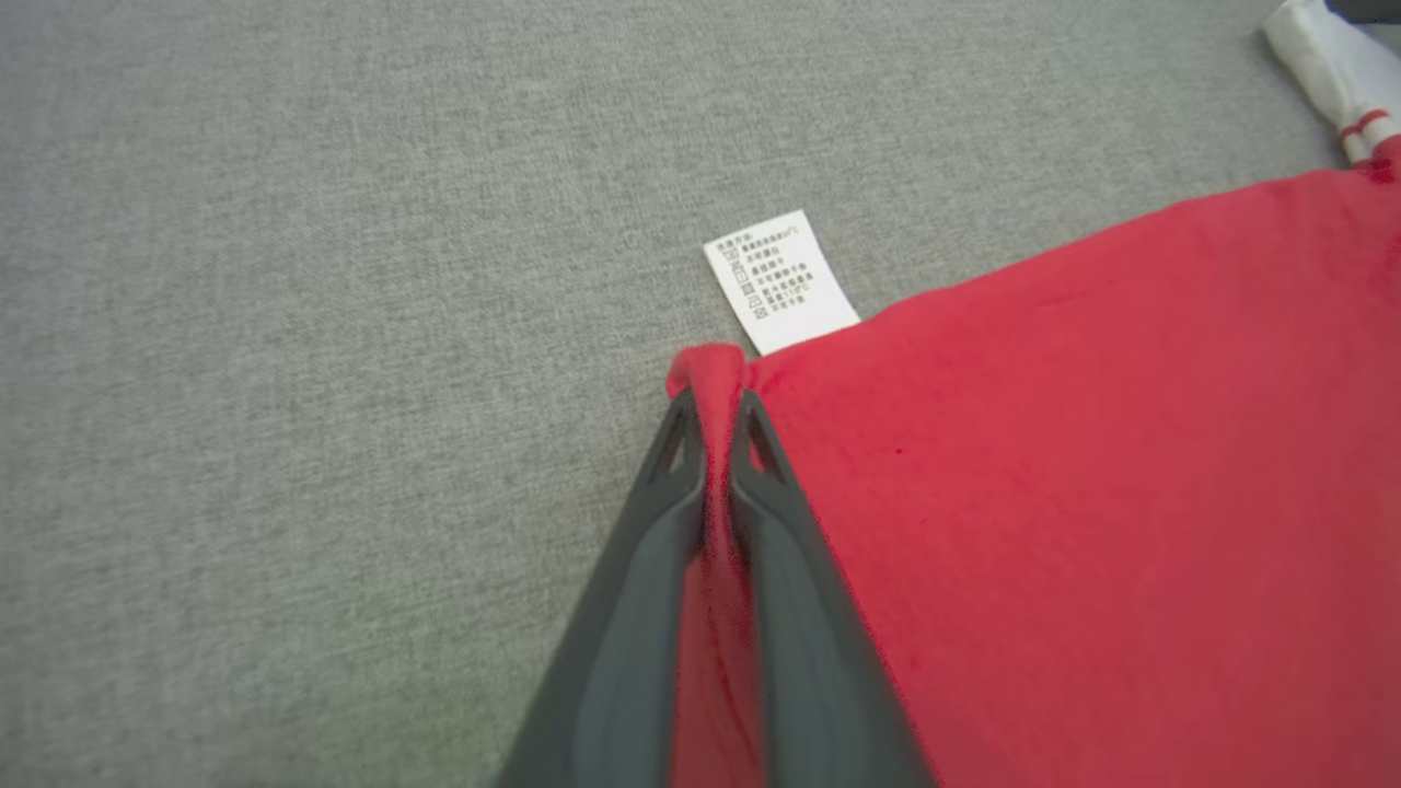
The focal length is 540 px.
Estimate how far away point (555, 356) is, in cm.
11.4
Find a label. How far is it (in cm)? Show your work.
Pixel: (780, 280)
Edges: (750, 226), (808, 338)
Size in pixels = √((808 - 750)² + (338 - 226)²) = 126 px
True size ≈ 3.0 cm
Distance from the camera = focal length × true size / size in pixels = 540 × 3.0 / 126 = 12.9 cm
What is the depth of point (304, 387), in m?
0.11
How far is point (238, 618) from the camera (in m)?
0.09
